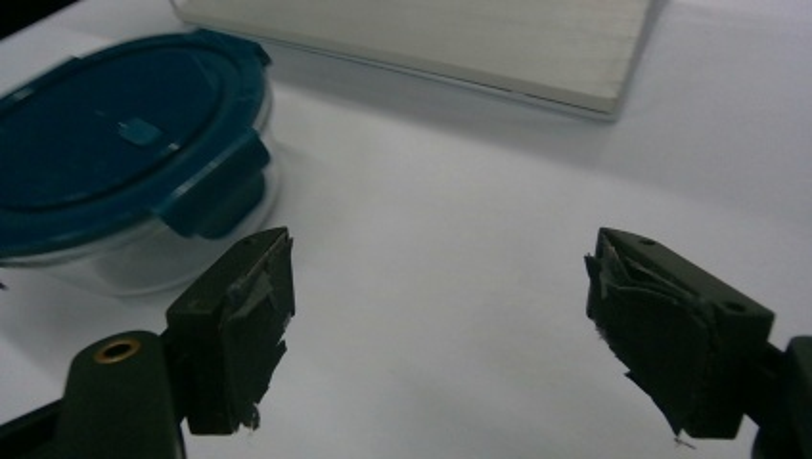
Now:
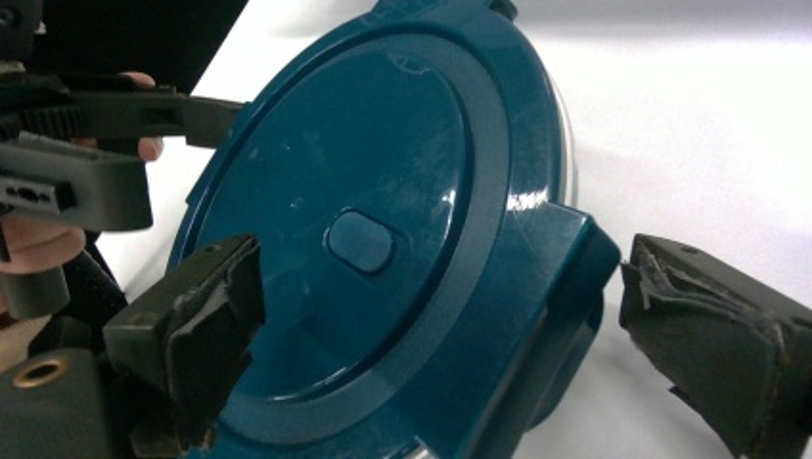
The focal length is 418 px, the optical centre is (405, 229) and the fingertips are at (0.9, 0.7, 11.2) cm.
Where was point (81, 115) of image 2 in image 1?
out of view
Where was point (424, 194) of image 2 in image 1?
[186, 116]
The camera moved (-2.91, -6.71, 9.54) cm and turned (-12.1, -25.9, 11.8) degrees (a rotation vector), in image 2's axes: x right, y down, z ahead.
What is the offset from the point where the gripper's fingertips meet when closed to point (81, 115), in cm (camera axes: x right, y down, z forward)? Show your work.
Match in image 1: out of view, so can't triangulate
Estimated depth ≈ 17.8 cm
Right of the camera ≈ -14.0 cm
Down from the camera ≈ -4.9 cm
From the fingertips = (right, down, depth) − fingertips = (-14.0, -4.9, 17.8) − (0.9, 0.7, 11.2) = (-14.9, -5.6, 6.6) cm
Between the fingers? no
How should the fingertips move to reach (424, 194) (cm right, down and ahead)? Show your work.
Match in image 1: (186, 116)
Lens distortion: small
With the camera's turn undone = (186, 116) rotated by (12.1, 25.9, -11.8) degrees = (359, 63)
Parallax in y = 63 − 194 = -131 px
Pixels from centre = 63 − 229 = -166 px
Depth = (focal length × move down − pixels from centre × move ahead) / parallax = (418 × (-6.71) − (-166) × 9.54) / (-131) = (-2804.78 − (-1583.64)) / (-131) = -1221.14 / (-131) = 9.3 cm
Right of the camera = (x − centre x) × depth / focal length = (424 − 405) × 9.3 / 418 = 0.4 cm
Down from the camera = (y − centre y) × depth / focal length = (194 − 229) × 9.3 / 418 = -0.8 cm
From the fingertips = (right, down, depth) − fingertips = (0.4, -0.8, 9.3) − (0.9, 0.7, 11.2) = (-0.5, -1.5, -1.9) cm
Between the fingers? no
